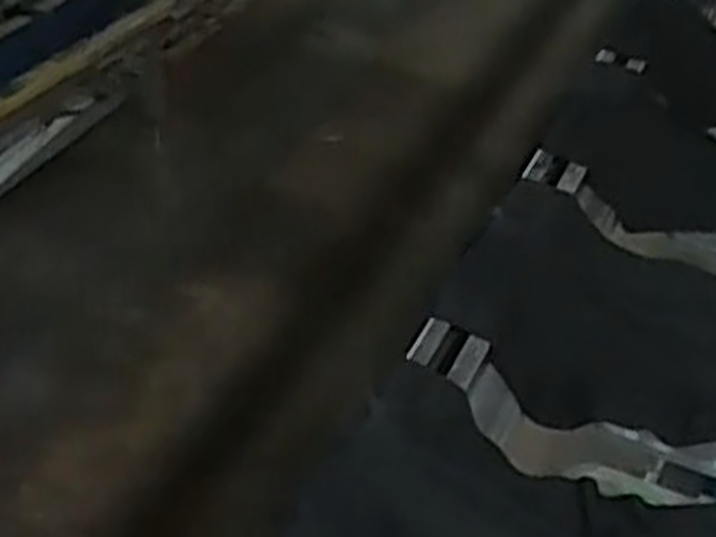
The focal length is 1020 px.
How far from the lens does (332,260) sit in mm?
1573

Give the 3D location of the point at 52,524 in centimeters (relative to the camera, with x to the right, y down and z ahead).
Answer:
(-42.7, 35.8, 142.8)

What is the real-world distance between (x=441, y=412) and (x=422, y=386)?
2.2cm

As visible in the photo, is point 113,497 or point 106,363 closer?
point 113,497

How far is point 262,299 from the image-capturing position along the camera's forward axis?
163.2cm

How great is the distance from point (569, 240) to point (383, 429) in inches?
9.20

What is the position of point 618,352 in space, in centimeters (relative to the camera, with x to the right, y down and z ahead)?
(17.0, 5.5, 66.3)

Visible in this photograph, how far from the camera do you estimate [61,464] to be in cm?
149.3

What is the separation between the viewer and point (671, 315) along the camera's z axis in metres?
0.691

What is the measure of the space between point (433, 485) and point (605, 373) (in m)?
0.155

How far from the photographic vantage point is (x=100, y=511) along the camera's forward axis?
144.8 cm

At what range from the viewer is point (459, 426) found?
2.038ft

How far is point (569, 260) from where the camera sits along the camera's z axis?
0.713m

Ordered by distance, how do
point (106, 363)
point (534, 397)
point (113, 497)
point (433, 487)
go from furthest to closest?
1. point (106, 363)
2. point (113, 497)
3. point (534, 397)
4. point (433, 487)

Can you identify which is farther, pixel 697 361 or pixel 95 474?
pixel 95 474

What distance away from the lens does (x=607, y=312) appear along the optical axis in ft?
2.246

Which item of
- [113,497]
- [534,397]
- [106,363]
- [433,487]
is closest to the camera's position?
[433,487]

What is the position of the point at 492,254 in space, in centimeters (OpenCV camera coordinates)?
(9.2, -0.9, 69.3)

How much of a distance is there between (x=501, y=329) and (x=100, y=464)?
3.274 feet

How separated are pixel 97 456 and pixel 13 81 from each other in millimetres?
552

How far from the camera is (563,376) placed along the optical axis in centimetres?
65.1

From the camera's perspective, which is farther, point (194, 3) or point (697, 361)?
point (194, 3)

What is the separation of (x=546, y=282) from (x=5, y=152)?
109.9 centimetres
